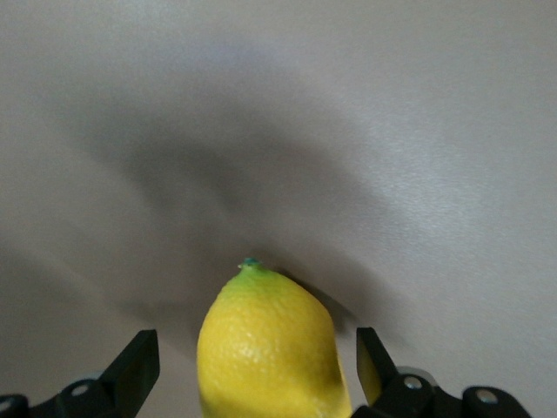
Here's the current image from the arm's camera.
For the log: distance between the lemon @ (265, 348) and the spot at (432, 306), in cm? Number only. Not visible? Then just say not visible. 8.7
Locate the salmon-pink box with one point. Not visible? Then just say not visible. not visible
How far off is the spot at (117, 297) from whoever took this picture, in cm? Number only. 17.5
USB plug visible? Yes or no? no
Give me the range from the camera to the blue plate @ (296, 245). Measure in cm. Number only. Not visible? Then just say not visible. not visible
